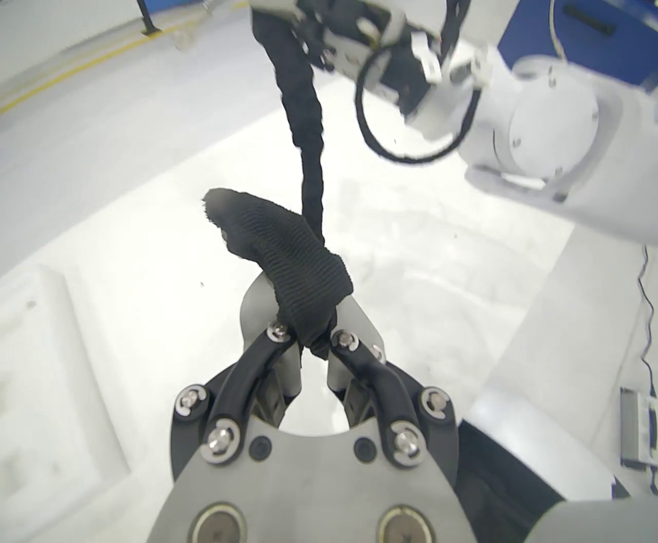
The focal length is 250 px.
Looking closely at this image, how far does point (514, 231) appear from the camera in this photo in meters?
0.397

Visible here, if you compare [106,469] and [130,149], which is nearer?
[106,469]

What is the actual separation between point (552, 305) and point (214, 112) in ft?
6.768

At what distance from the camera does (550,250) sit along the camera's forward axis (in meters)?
0.382

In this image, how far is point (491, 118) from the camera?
0.569ft

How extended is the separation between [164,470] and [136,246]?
30.6cm

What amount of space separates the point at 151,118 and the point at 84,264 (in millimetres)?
1568

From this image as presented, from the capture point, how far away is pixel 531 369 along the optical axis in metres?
0.921

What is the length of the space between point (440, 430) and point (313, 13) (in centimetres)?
24.9

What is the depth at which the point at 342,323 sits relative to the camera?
104mm

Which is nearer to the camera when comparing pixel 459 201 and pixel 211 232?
pixel 211 232

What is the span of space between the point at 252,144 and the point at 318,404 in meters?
0.469

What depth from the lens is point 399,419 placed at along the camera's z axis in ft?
0.209

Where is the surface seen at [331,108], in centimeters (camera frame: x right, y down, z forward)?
(3.7, -37.1, 53.4)

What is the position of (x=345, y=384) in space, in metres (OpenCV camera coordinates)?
(0.011, 0.040, 0.089)

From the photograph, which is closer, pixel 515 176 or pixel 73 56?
pixel 515 176

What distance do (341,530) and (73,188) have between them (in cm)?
177.8

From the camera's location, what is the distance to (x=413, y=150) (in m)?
0.479

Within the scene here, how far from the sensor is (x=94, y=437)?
236mm

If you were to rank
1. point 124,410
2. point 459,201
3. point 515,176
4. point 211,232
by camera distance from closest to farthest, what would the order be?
point 515,176
point 124,410
point 211,232
point 459,201

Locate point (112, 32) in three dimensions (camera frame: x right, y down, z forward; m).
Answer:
(-1.651, -1.991, 1.767)

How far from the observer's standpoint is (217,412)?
6.5 centimetres

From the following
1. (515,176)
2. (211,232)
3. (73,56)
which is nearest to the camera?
(515,176)
